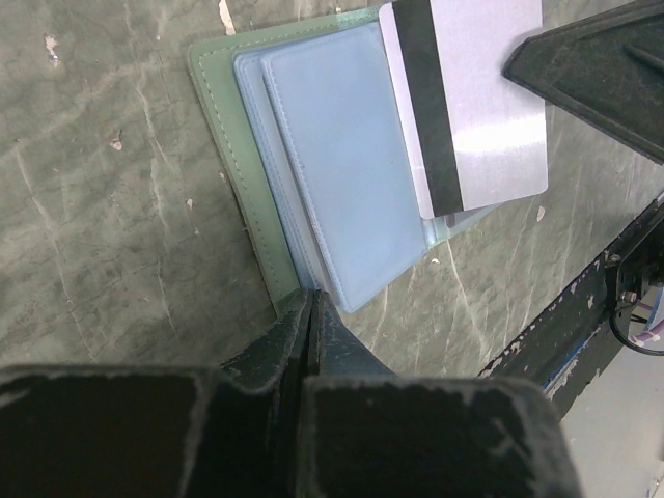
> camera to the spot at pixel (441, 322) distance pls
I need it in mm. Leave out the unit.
214
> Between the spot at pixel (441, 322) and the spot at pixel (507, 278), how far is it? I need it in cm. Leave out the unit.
6.3
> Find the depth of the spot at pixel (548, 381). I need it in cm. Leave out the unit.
30.5
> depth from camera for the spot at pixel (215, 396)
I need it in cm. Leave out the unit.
3.3
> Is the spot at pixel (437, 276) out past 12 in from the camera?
nope
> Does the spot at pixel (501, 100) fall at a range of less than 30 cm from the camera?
yep
